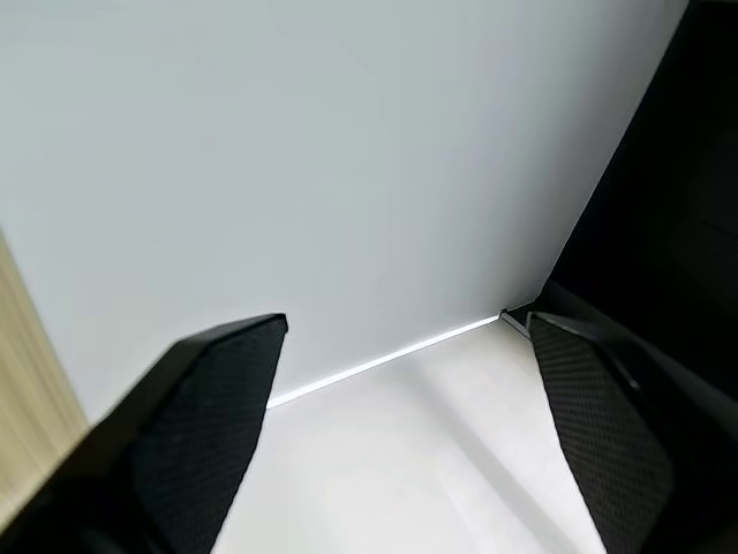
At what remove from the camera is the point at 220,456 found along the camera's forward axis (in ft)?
0.224

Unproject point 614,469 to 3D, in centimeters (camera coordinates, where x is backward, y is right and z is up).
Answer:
(-6.3, 4.3, -3.1)

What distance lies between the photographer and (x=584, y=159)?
0.883 m

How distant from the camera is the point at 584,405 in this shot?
0.072 m

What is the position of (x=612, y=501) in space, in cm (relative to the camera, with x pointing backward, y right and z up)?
(-6.3, 4.3, -3.7)

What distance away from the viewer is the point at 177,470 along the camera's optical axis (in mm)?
57

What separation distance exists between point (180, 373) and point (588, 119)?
40.95 inches

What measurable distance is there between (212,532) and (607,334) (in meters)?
0.086

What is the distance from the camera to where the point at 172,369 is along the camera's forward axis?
61mm

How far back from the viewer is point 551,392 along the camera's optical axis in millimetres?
87

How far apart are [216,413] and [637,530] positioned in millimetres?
75

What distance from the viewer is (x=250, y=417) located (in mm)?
80

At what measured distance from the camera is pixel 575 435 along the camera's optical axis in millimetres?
75

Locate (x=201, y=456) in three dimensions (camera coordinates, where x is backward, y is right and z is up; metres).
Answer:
(-0.063, -0.031, -0.028)

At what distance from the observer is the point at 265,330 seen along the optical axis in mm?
87

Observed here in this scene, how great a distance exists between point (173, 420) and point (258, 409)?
29mm
